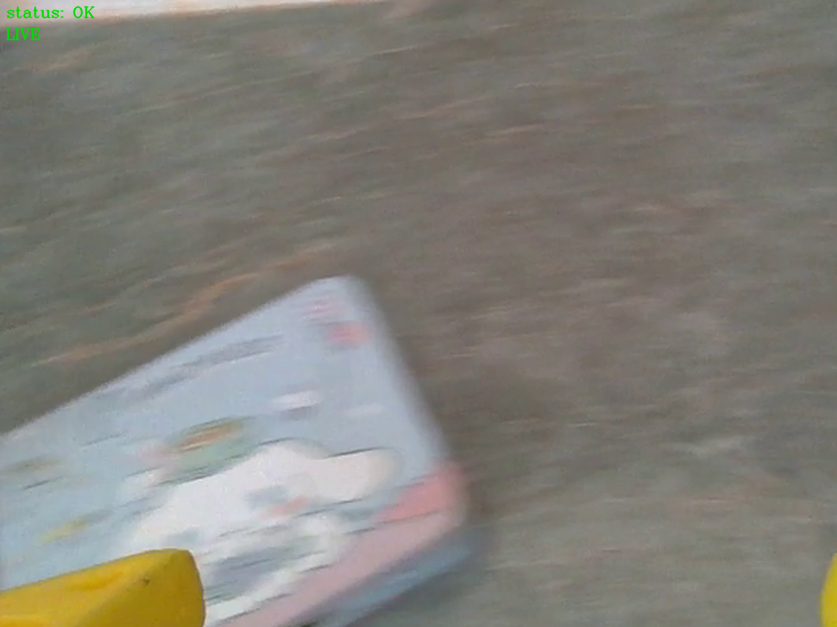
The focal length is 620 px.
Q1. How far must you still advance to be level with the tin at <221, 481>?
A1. 12.5 cm more.

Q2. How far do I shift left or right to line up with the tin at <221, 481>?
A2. It comes to 11.4 cm to the left.

